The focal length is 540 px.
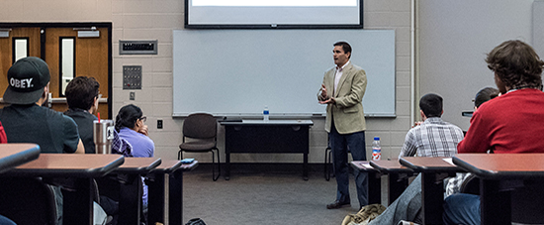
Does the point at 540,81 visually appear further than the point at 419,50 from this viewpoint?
No

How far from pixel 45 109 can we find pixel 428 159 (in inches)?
62.9

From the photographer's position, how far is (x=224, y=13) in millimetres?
6146

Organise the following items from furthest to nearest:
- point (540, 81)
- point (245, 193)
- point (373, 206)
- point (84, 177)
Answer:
1. point (245, 193)
2. point (373, 206)
3. point (540, 81)
4. point (84, 177)

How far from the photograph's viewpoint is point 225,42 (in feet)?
20.3

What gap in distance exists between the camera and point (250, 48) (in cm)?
621

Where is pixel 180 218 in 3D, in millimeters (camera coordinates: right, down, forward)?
(-490, 565, 2868)

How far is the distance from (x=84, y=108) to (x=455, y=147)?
1.99m

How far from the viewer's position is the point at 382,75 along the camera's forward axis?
6226mm

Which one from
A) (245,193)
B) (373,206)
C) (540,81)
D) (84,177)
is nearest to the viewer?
(84,177)

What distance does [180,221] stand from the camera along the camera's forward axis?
9.42ft

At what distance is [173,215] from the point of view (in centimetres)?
287

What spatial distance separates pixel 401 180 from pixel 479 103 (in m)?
0.82

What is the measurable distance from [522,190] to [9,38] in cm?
603

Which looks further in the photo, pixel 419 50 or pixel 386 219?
pixel 419 50

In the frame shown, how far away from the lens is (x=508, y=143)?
1998 millimetres

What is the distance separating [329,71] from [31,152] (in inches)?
148

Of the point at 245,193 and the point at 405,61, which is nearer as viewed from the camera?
the point at 245,193

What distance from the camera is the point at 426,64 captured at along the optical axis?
614 centimetres

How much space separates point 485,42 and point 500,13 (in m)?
0.34

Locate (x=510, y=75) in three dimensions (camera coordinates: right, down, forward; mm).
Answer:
(936, -144, 2135)

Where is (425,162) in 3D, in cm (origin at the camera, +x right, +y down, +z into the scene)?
(59, 19, 208)

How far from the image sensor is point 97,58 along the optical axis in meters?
6.31
